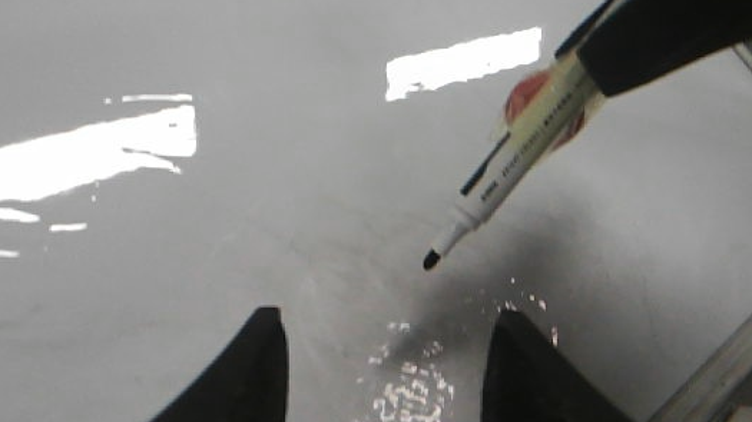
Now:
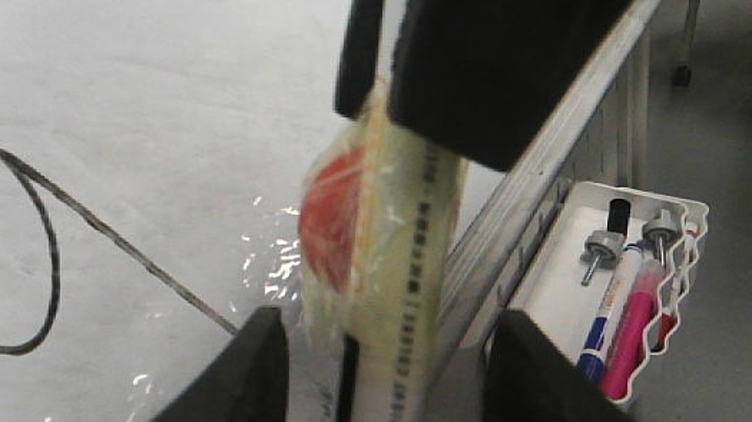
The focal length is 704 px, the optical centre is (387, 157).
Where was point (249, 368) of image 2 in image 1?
on the gripper
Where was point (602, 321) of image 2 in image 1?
out of view
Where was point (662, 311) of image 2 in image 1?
out of view
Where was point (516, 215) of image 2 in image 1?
[697, 416]
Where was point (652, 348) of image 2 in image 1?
out of view
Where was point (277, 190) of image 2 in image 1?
hidden
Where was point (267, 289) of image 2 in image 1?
hidden
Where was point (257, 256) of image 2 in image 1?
hidden
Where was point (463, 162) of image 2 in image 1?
moved
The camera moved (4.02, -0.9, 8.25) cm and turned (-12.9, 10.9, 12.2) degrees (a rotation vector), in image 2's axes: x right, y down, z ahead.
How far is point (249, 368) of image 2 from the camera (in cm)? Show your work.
In image 1: it moves with the camera, so can't triangulate
Estimated depth ≈ 8.9 cm
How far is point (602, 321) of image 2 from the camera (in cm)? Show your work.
In image 1: out of view, so can't triangulate
Estimated depth ≈ 46.5 cm
